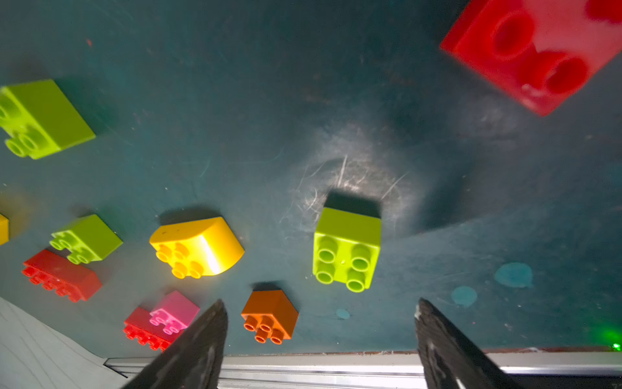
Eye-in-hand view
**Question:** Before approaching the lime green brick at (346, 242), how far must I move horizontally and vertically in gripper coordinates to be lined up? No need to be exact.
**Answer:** Move the gripper 1 cm right and 2 cm up.

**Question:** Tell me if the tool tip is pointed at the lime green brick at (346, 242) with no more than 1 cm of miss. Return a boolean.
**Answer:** False

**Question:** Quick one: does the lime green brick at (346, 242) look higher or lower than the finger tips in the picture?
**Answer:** In the picture, the lime green brick at (346, 242) appears higher than the finger tips.

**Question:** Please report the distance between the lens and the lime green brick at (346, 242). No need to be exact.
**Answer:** It's roughly 10 cm from the lens.

